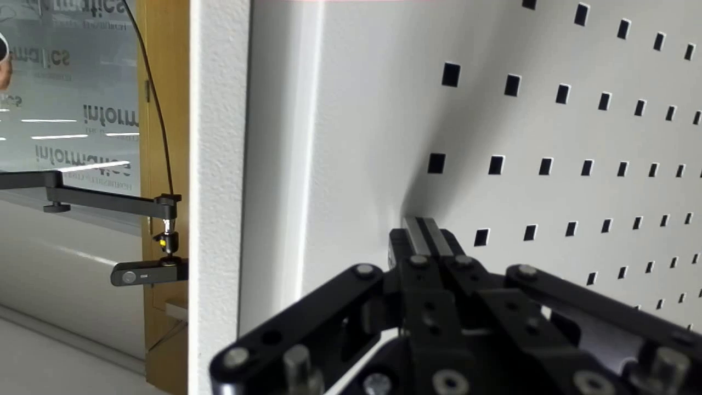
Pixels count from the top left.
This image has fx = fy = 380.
> Estimate how far from the lens the point at [609, 348] is. A rough figure will do. Reply in plain English.
I'd estimate 0.1 m.
> Quick one: depth of the point at [44, 62]? A rough figure will do. Reply in plain English.
Roughly 2.3 m from the viewpoint.
> Estimate how far from the lens the point at [98, 286] is. A rough figure will do. Reply in plain English.
It's about 2.3 m away.
> camera to the point at [77, 143] distance pls
A rough figure will do. Reply in plain English.
Somewhere near 2.2 m.
> For this image, determine the depth of the point at [56, 305]. A rough figure will do. Reply in plain English.
Roughly 2.5 m.
> I'm wondering how far the point at [98, 286] is from the point at [46, 135]. A rough figure will do. Reply in plain English.
approx 1.0 m
> What is the depth value of the point at [46, 135]? A rough figure will do. Reply in plain English.
It's about 2.3 m away.
> Can you tell how far the point at [172, 323] is from the camera? A rough figure will do. Reply in plain English.
Maybe 1.9 m.
